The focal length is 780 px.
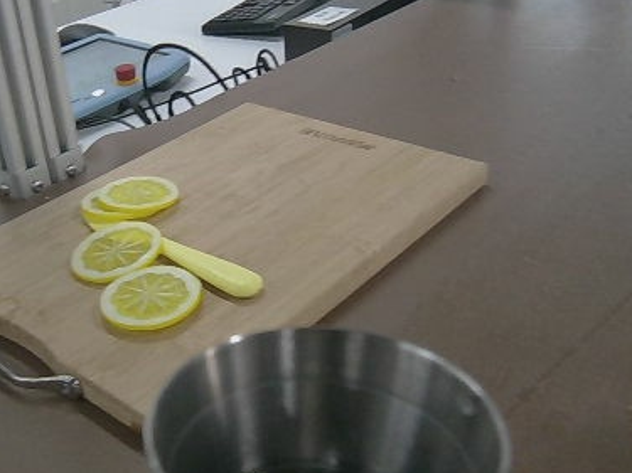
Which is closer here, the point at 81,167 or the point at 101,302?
the point at 101,302

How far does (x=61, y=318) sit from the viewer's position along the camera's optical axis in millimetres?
423

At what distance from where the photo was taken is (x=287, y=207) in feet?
1.66

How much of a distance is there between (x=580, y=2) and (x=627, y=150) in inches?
11.13

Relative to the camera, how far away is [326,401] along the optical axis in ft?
0.73

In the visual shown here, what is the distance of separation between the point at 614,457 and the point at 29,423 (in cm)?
27.7

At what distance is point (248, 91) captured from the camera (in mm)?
680

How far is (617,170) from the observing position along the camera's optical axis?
0.53m

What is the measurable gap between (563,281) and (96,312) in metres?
0.26

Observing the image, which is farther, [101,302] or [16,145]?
[16,145]

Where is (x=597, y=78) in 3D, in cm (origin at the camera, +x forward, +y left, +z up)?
(63.3, -21.8, 12.4)

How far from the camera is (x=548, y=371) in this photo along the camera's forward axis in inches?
15.58

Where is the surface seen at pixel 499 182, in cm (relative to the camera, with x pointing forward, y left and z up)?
(52.9, -12.0, 3.6)

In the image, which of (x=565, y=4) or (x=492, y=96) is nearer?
(x=492, y=96)

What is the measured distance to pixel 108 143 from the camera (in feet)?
2.03

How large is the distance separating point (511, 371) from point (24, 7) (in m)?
0.39

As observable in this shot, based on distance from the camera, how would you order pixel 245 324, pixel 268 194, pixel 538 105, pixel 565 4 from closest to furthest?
1. pixel 245 324
2. pixel 268 194
3. pixel 538 105
4. pixel 565 4

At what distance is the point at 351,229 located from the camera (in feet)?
1.61

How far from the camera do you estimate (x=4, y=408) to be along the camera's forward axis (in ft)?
1.31

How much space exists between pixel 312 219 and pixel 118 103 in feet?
1.40

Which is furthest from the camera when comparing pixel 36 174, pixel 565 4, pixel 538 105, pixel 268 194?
pixel 565 4

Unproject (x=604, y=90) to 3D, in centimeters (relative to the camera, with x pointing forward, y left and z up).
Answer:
(61.6, -21.7, 11.1)

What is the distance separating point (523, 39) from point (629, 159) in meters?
0.21
